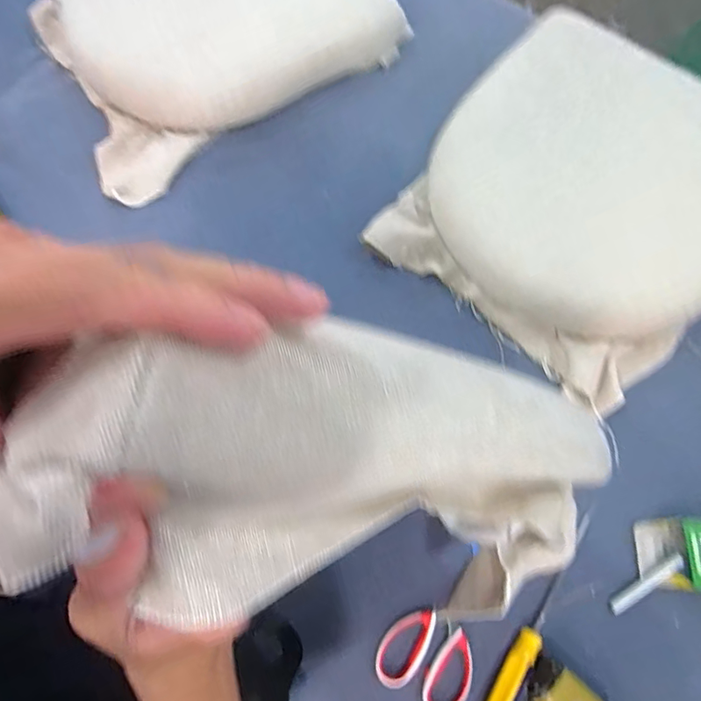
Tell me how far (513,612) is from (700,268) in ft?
1.53

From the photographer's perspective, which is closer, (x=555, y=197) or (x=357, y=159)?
(x=555, y=197)

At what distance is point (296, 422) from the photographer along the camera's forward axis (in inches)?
5.72

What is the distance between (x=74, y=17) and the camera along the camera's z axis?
0.89 metres

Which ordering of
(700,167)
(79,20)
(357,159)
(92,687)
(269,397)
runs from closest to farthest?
1. (269,397)
2. (92,687)
3. (700,167)
4. (357,159)
5. (79,20)

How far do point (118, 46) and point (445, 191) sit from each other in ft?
1.96

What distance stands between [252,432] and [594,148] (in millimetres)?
720

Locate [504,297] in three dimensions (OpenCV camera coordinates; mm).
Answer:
(209, -66, 708)

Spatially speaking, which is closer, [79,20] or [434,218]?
[434,218]

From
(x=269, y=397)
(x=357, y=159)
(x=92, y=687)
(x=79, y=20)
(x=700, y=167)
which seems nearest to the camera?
(x=269, y=397)

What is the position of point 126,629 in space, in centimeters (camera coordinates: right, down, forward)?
(-7.9, 9.9, 16.5)

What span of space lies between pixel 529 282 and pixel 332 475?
0.60 metres

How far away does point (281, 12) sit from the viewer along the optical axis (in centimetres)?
84.7

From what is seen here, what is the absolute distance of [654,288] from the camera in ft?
2.07

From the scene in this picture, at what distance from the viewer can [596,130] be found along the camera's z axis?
71.4 cm

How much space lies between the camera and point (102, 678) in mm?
348

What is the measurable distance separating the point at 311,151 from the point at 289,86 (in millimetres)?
143

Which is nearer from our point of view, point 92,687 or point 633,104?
point 92,687

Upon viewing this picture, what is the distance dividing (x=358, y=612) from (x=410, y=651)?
7.5 centimetres

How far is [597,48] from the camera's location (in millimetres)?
779

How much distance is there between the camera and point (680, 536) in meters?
0.59

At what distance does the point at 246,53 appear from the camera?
34.35 inches

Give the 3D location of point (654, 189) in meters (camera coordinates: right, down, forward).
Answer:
(0.378, -0.195, 0.667)
